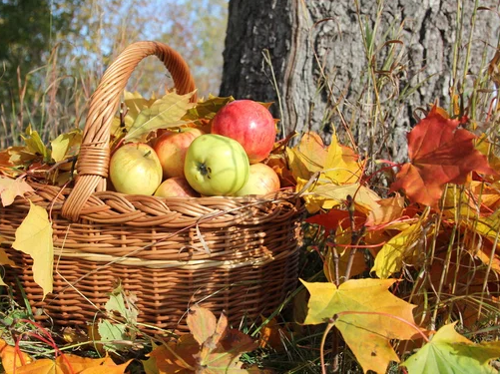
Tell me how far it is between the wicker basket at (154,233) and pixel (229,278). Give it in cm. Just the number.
10.7
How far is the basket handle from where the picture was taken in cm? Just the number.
93.5
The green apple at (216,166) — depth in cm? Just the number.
91.5
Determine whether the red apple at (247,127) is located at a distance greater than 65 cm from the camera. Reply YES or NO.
YES
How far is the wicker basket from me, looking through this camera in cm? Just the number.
89.4
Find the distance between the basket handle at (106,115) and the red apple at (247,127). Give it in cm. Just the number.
18.0
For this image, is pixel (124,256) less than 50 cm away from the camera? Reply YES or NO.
NO
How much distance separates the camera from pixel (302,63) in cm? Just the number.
126.4
